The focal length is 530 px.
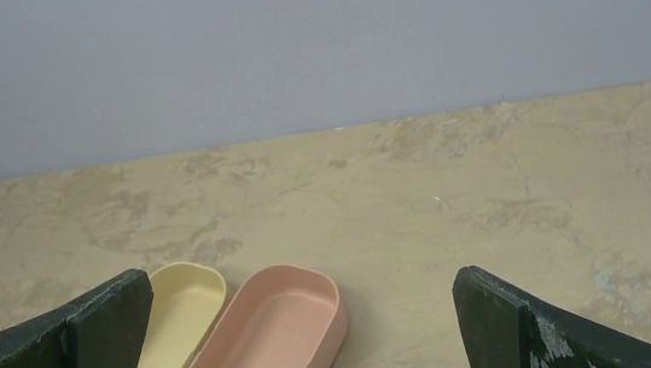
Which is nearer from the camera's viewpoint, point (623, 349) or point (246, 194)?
point (623, 349)

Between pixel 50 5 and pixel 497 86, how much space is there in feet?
1.776

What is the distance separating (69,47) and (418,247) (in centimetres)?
50.2

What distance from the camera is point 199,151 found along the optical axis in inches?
29.08

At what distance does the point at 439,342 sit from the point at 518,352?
13.89 inches

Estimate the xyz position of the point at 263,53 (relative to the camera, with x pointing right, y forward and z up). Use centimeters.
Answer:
(-7.4, 62.8, 15.6)

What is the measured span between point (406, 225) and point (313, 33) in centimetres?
24.3

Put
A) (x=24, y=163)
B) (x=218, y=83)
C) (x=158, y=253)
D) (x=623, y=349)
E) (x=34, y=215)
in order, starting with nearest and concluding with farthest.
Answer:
1. (x=623, y=349)
2. (x=158, y=253)
3. (x=218, y=83)
4. (x=34, y=215)
5. (x=24, y=163)

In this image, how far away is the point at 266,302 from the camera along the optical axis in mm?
500

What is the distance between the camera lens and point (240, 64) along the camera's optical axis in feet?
2.110

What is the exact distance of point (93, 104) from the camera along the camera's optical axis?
2.352ft

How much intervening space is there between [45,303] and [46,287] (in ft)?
0.081

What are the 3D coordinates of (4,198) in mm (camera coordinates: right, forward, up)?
(-506, 803, -23)

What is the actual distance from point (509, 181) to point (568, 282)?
13.0 centimetres

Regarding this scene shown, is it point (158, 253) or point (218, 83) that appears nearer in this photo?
point (158, 253)

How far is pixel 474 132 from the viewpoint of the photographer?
1.991ft

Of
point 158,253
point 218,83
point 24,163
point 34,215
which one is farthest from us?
point 24,163

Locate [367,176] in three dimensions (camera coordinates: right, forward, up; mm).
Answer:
(48, 604, 8)

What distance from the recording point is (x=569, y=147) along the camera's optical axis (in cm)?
55.0

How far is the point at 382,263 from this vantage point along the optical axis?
51.2cm

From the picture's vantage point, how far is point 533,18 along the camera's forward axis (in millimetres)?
558

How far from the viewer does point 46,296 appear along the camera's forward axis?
2.014 ft
